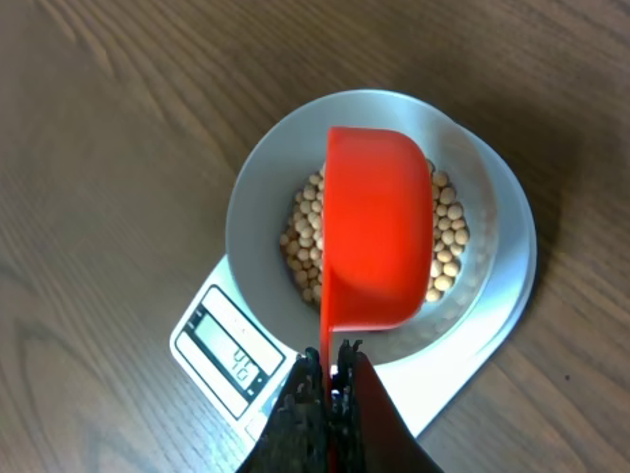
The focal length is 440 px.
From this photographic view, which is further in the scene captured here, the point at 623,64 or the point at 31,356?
the point at 31,356

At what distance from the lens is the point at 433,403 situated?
0.225 meters

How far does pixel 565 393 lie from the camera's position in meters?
0.223

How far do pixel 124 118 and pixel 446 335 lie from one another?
30.6cm

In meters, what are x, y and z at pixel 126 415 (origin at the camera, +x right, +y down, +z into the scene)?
(-0.137, 0.130, 0.321)

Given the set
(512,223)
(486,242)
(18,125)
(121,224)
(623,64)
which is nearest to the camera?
(486,242)

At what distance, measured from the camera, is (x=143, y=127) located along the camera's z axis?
34.6 cm

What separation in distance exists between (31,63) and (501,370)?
461 mm

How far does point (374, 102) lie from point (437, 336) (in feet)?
0.334

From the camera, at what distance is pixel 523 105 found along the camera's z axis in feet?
0.806

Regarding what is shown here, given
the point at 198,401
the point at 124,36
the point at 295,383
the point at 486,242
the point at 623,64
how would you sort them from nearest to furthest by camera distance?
1. the point at 295,383
2. the point at 486,242
3. the point at 623,64
4. the point at 198,401
5. the point at 124,36

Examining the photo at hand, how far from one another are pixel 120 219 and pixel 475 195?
0.271 meters

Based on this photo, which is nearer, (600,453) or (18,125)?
(600,453)

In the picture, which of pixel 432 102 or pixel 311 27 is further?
pixel 311 27

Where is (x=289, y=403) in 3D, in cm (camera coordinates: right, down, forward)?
(-0.4, 2.9, 7.8)

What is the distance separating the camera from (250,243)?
215 millimetres

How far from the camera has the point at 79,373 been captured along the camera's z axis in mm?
341

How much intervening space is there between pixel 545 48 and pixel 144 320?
31.5 centimetres

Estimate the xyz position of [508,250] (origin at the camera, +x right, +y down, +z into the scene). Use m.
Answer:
(0.090, 0.007, 0.205)

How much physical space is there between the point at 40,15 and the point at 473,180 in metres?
0.432

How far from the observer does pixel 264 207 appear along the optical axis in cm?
22.4

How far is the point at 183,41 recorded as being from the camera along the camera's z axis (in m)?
0.340

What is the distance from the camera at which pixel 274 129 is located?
0.203 meters
